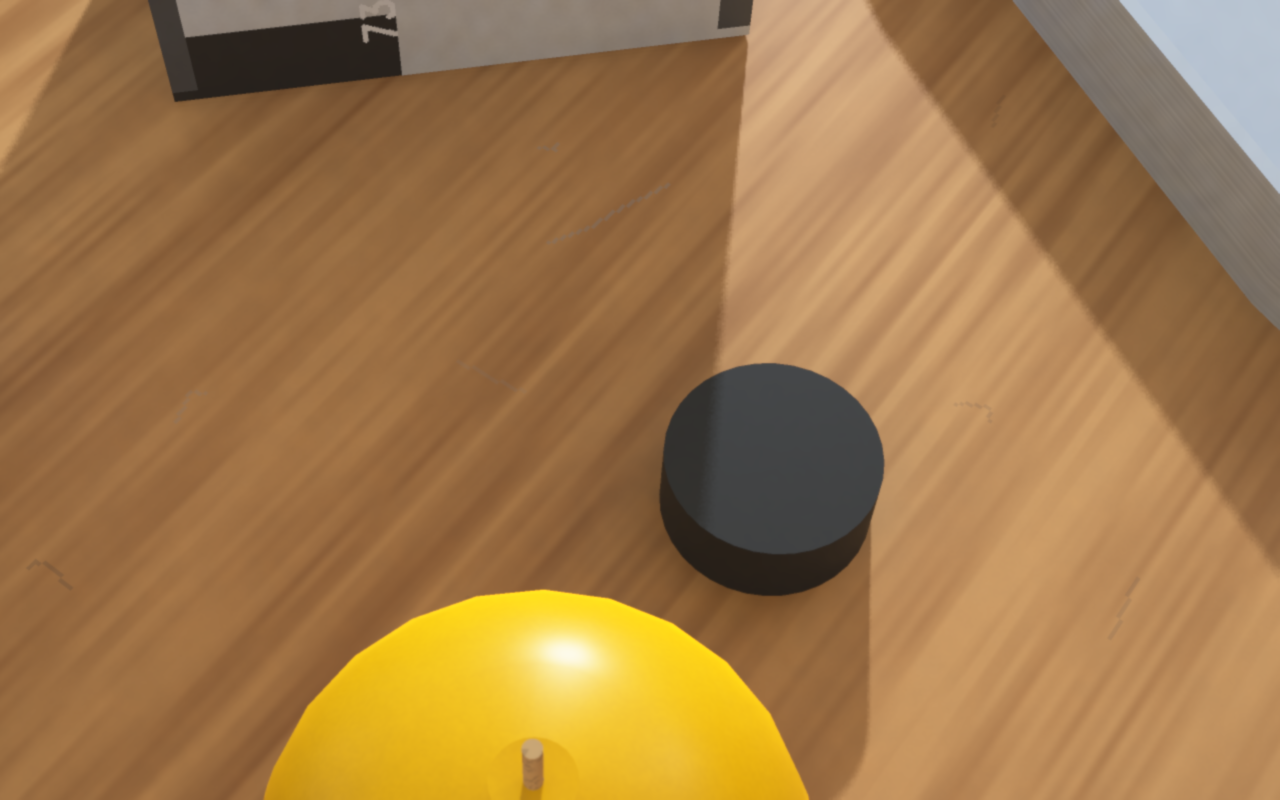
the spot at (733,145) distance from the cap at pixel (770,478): 87 mm
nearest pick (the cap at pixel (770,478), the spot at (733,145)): the cap at pixel (770,478)
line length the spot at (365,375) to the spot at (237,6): 76 mm
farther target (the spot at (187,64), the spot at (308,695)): the spot at (187,64)
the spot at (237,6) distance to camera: 351 mm
